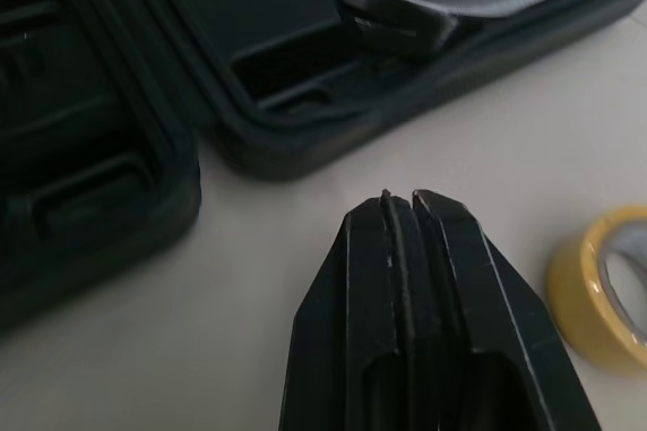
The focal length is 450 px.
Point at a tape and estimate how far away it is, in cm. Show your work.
Pixel: (635, 287)
Edge pixels: (635, 207), (635, 373)
Span in the image = 373 - 207 = 166 px
Physical span ~ 4.8 cm
Distance from the camera = focal length * physical span / span in the image = 450 * 4.8 / 166 = 13.0 cm
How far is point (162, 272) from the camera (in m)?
0.113
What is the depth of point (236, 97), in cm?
11.5
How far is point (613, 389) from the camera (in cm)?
12.3
